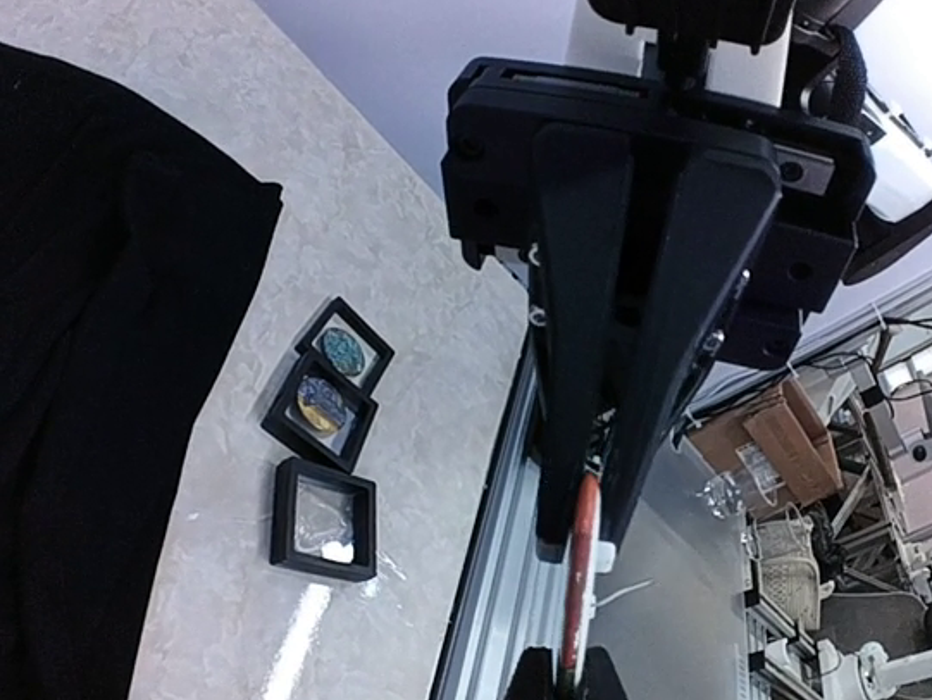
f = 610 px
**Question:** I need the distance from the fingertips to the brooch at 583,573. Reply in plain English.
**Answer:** Distance from the claw tips to the brooch at 583,573 is estimated at 2.1 cm.

